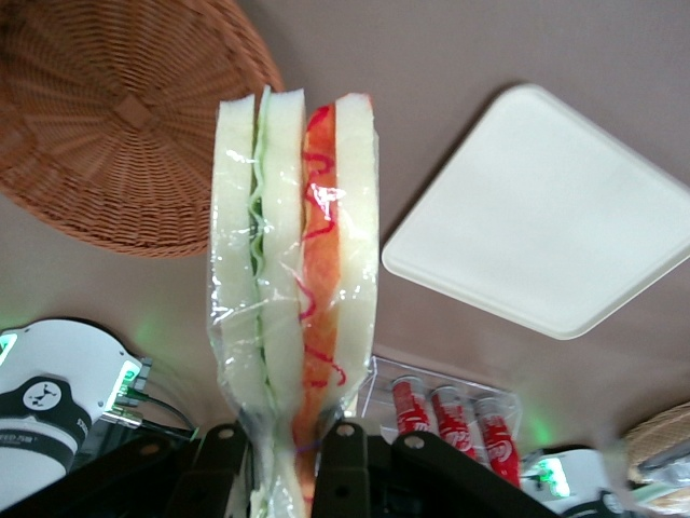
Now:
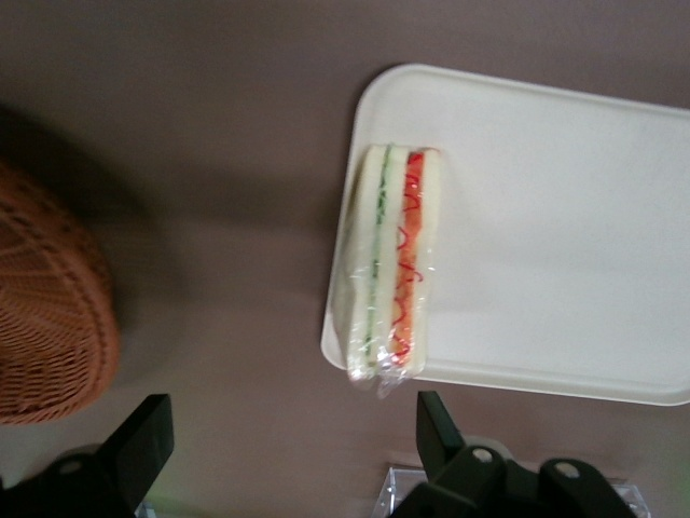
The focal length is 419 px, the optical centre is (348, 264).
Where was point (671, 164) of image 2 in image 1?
[625, 190]
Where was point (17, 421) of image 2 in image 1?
[133, 252]
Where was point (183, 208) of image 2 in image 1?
hidden
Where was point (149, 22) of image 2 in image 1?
out of view
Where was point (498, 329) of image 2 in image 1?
[492, 266]
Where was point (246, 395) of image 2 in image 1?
hidden
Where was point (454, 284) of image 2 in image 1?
[484, 229]
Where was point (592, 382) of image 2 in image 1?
[525, 316]
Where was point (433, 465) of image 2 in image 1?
on the gripper
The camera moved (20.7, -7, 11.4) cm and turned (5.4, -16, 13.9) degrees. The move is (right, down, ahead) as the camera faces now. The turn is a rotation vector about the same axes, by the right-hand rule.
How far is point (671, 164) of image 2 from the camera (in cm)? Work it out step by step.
Same point in image 1: (625, 190)
Lens distortion: small
Corrected for the turn = (625, 190) rotated by (-5.4, 16, -13.9) degrees = (795, 120)
Disparity in x = 795 − 671 = 124 px
Pixels from centre = 795 − 348 = 447 px
Depth = (focal length × move right − pixels from centre × move ahead) / disparity = (419 × 20.7 − 447 × 11.4) / 124 = (8673.3 − 5095.8) / 124 = 3577.5 / 124 = 28.9 cm
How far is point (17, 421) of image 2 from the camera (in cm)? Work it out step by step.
Same point in image 1: (133, 252)
Lens distortion: small
Corrected for the turn = (133, 252) rotated by (-5.4, 16, -13.9) degrees = (271, 325)
Disparity in x = 271 − 17 = 254 px
Pixels from centre = 271 − 348 = -77 px
Depth = (focal length × move right − pixels from centre × move ahead) / disparity = (419 × 20.7 − (-77) × 11.4) / 254 = (8673.3 − (-877.8)) / 254 = 9551.1 / 254 = 37.6 cm
